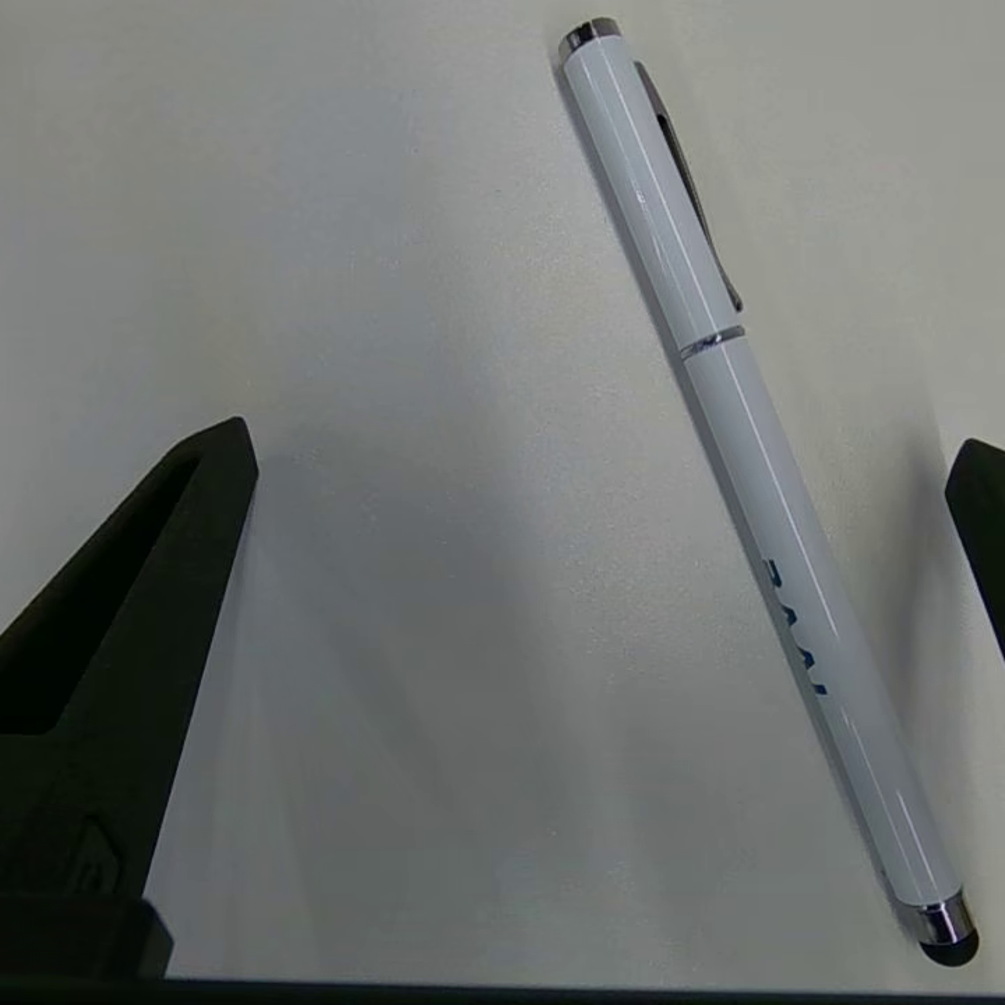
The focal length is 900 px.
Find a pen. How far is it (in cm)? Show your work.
Position in the image: (634, 144)
Edges: (736, 507), (803, 481)
Span in the image = √((803 - 736)² + (507 - 481)²) = 72 px
Physical span ≈ 1.0 cm
Depth = focal length · physical span / span in the image = 900 · 1.0 / 72 = 12.5 cm
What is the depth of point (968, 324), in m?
0.14
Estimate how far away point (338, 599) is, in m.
0.13
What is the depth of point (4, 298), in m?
0.13
